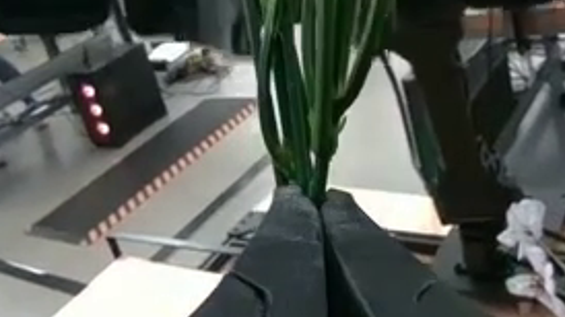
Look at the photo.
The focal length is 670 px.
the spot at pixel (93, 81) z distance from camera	3633 millimetres
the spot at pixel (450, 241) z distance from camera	833 millimetres
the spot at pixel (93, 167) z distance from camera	3651 millimetres
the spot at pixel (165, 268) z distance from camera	716 millimetres
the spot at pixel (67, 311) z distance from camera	693 millimetres
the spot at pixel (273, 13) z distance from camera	106 millimetres
